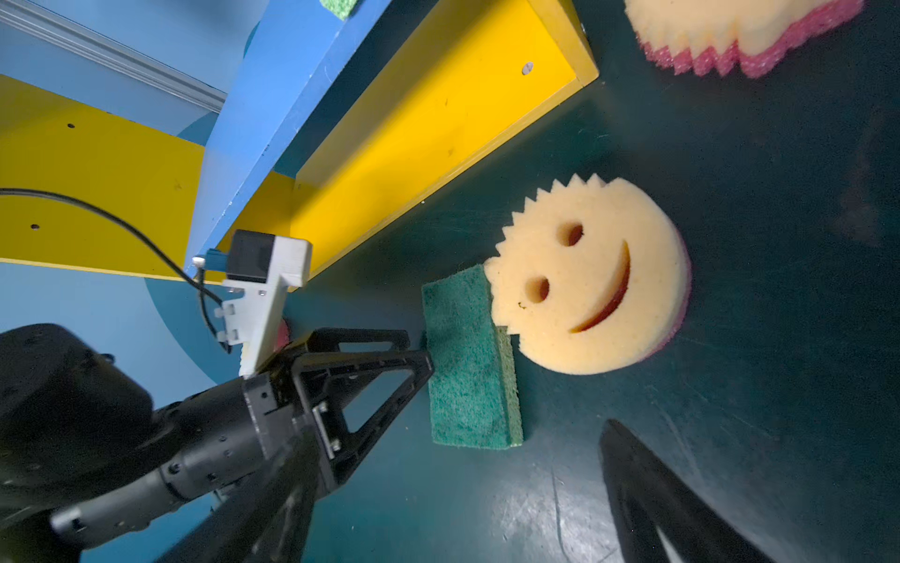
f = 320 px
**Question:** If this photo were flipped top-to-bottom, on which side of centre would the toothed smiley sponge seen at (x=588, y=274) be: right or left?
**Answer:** right

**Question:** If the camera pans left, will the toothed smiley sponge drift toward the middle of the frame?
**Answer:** no

